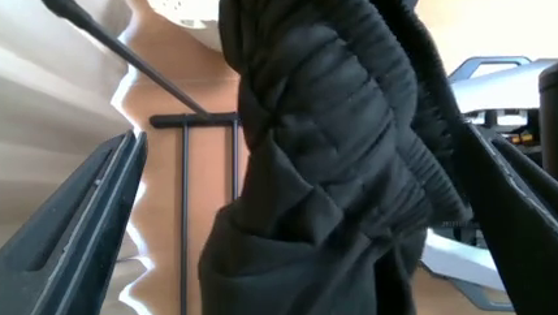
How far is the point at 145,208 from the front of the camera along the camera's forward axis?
1.36 m

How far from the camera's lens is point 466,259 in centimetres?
107.5

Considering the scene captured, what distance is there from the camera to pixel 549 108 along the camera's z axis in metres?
0.47

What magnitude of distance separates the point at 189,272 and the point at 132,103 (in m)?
0.59

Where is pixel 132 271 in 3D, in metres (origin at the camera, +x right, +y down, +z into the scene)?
(-0.468, 0.362, 1.333)

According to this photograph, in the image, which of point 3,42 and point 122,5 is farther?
point 122,5

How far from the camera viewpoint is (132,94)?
4.624 feet

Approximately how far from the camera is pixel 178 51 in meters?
1.40

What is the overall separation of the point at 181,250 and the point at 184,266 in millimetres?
49

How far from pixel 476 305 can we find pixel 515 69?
1.951 ft

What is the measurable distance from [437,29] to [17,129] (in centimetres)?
115.0

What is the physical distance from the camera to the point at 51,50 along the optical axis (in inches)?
41.99

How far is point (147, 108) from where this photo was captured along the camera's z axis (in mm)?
1396

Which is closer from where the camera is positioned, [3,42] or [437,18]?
[3,42]

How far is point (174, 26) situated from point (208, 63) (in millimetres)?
177

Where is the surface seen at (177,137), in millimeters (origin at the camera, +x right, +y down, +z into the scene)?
(-330, -66, 1372)

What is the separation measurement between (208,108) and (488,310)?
0.98 meters

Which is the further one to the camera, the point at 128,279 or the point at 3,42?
the point at 128,279

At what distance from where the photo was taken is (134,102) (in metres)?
1.41

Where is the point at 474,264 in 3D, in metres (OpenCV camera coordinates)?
(0.490, 0.270, 1.072)

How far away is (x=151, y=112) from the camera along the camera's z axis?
1392 millimetres
